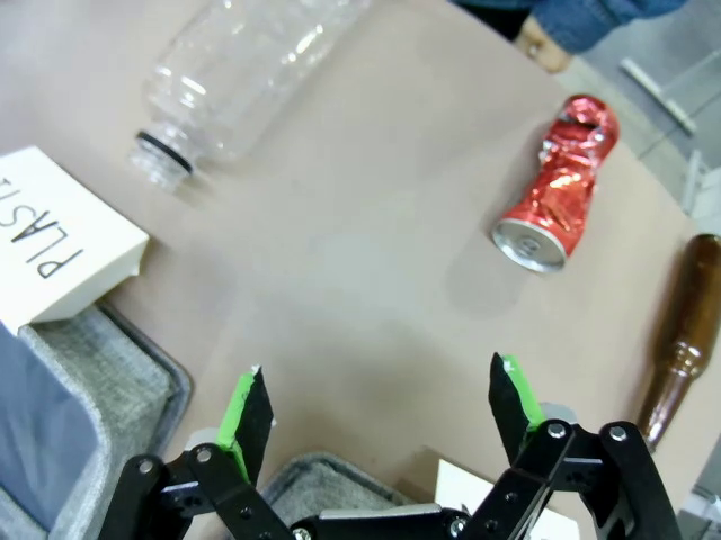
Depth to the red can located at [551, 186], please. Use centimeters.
It's about 22.9cm away.
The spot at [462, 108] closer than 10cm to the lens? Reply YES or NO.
NO.
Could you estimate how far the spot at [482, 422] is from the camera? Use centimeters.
25.2cm.
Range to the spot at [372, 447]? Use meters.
The camera is 0.243m from the spot at [372, 447].
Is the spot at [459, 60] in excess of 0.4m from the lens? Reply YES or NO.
NO.
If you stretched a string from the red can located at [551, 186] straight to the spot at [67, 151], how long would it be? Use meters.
Straight line: 0.334m.
